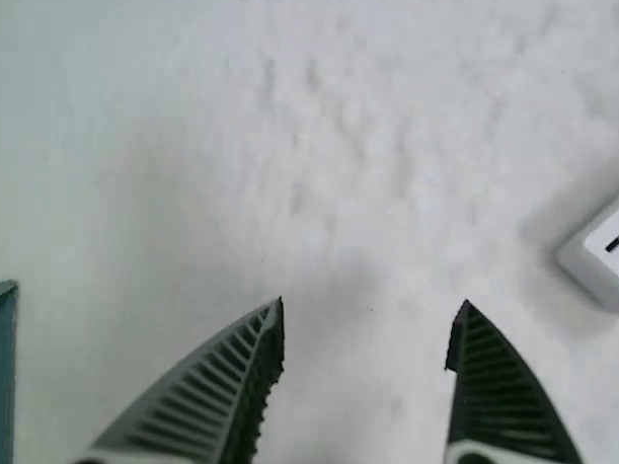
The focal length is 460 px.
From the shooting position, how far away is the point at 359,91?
166 mm

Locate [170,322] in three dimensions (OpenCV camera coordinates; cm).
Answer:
(-5.1, 3.3, 16.9)

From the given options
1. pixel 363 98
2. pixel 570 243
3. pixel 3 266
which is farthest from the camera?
pixel 3 266

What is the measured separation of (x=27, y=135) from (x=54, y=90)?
0.022 m

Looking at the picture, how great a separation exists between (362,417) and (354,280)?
44 mm

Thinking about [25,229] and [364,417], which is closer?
[364,417]

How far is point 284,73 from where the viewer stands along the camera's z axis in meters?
0.174

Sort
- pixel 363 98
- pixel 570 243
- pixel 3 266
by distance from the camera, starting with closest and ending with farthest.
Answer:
pixel 570 243
pixel 363 98
pixel 3 266

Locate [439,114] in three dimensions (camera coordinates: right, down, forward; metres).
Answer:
(0.044, -0.040, 0.159)

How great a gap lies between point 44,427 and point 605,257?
200mm

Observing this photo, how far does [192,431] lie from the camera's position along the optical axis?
0.084 m

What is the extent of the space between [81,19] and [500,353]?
0.678ft

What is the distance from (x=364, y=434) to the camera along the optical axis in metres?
0.149

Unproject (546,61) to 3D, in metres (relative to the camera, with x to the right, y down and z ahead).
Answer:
(0.078, -0.056, 0.153)

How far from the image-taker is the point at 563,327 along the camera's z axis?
0.142 metres

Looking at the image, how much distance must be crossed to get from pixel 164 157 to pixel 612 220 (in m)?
0.154

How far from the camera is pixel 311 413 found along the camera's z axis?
0.504 ft

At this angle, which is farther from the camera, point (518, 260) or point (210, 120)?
point (210, 120)

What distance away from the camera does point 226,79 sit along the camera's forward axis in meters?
0.179

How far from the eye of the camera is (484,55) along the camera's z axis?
0.158m

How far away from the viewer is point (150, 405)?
0.288 ft

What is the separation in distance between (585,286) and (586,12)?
0.294 feet

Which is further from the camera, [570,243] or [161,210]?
[161,210]
